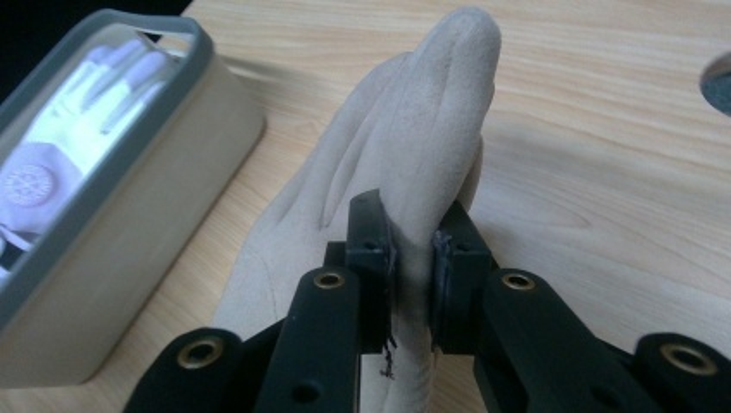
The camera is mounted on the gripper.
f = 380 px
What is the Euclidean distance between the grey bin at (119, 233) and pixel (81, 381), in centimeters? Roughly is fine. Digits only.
11

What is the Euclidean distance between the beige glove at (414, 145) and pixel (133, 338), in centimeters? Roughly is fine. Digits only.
27

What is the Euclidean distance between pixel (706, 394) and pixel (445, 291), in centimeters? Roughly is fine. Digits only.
4

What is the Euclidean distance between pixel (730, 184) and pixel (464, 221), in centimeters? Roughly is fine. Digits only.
16

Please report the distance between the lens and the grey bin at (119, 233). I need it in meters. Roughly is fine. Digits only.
0.23

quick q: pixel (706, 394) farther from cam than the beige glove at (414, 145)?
no

